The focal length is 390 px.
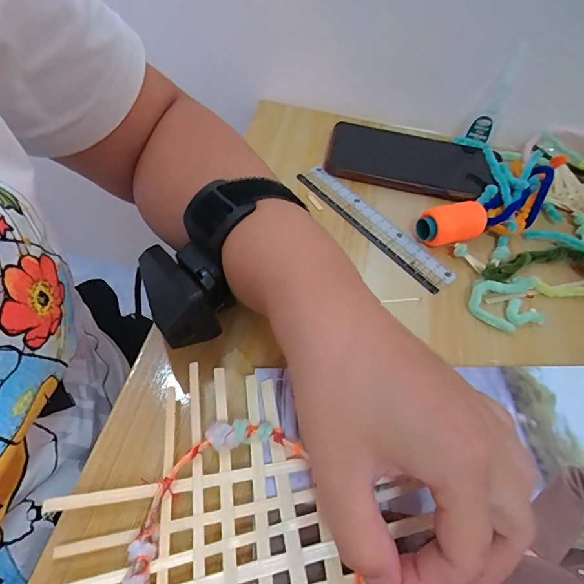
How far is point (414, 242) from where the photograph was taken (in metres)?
0.31

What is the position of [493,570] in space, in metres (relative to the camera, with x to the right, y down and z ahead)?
(0.083, 0.114, 0.158)

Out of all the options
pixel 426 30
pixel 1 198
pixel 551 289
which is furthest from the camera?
pixel 551 289

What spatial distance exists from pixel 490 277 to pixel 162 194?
9.19 inches

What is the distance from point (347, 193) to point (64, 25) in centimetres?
22.3

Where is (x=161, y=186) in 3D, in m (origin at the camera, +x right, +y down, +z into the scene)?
(-0.082, -0.066, 0.240)

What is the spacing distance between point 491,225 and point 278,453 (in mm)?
250

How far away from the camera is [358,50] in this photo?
411mm

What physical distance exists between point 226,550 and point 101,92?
0.823 feet

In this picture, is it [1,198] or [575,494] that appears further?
[575,494]

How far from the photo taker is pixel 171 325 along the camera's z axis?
21.1 centimetres

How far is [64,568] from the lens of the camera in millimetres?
174

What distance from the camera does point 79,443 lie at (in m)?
0.23

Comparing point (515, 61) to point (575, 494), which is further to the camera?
point (515, 61)

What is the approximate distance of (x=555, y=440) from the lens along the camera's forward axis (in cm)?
22.0

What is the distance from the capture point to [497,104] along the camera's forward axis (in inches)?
16.45

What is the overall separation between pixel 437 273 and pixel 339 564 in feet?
0.67

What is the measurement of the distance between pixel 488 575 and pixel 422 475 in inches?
2.47

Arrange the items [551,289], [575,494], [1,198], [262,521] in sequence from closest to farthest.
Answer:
[1,198] → [262,521] → [575,494] → [551,289]

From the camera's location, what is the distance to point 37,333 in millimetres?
174

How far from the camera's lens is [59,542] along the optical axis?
176 millimetres

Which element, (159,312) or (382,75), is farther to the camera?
(382,75)

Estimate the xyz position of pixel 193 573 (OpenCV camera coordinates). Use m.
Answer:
(-0.044, 0.125, 0.171)
